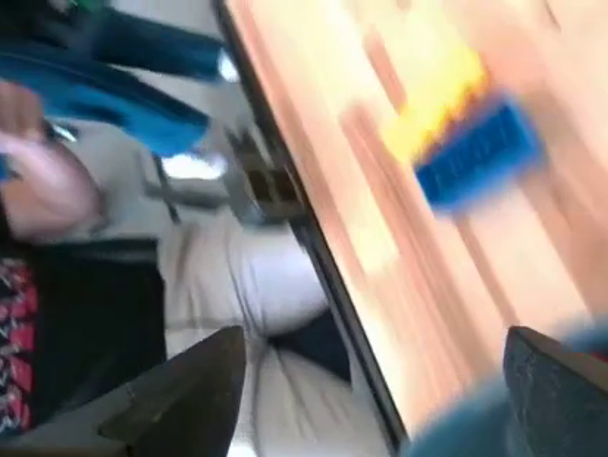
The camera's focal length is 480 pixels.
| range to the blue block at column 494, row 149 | 0.243 m |
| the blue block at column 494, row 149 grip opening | 0.037 m |
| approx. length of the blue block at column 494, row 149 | 0.064 m |
